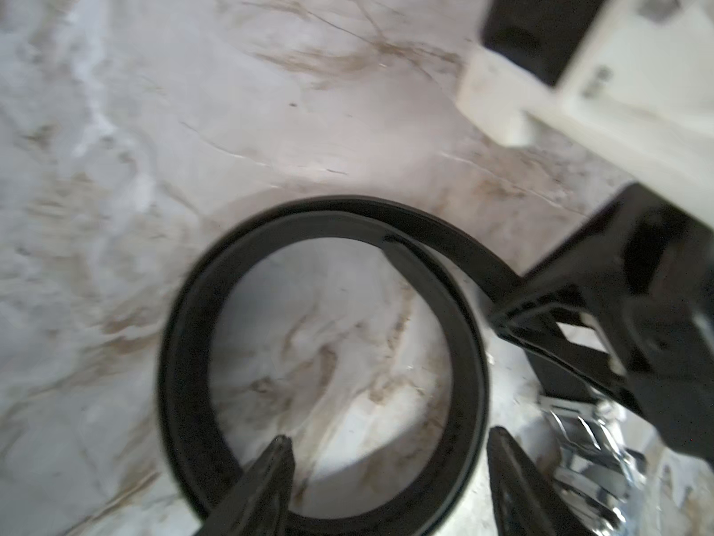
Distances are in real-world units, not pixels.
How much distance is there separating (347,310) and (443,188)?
9.4 cm

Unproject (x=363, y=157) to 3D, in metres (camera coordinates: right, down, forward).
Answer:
(0.005, -0.064, 0.190)

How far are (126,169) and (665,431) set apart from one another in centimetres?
26.4

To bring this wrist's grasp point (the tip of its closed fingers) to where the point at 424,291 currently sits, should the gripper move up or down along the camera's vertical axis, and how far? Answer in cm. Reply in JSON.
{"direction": "up", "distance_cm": 4.1}

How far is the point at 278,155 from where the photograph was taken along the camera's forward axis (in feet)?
0.62

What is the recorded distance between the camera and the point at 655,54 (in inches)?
2.35

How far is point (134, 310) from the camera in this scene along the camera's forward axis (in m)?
0.17

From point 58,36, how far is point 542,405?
348 millimetres

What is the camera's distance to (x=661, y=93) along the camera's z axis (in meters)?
0.06

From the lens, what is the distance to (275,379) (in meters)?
0.16

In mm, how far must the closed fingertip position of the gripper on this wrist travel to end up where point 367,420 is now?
70

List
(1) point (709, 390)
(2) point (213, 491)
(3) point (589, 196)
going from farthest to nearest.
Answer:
(3) point (589, 196) > (2) point (213, 491) > (1) point (709, 390)

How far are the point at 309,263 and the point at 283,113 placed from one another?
91mm

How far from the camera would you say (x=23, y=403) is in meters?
0.16

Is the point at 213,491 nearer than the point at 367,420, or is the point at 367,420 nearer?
the point at 213,491

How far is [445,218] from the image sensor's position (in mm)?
184

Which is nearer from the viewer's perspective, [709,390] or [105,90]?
[709,390]

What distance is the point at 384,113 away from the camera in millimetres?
197

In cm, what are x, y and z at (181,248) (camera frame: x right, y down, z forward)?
(-9.6, -1.0, 17.5)

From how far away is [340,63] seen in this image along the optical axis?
20.3 centimetres

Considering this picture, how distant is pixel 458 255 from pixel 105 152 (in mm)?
206

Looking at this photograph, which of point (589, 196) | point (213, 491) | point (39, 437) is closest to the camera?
point (213, 491)

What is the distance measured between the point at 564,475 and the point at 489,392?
0.07 meters

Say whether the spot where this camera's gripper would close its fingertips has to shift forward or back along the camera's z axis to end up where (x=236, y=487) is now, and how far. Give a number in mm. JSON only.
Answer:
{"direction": "back", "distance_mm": 20}

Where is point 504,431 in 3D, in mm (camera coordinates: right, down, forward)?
(44, 46, 85)

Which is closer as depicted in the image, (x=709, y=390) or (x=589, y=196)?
(x=709, y=390)

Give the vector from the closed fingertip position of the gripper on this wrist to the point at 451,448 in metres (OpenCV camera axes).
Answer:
(0.041, 0.033, 0.054)
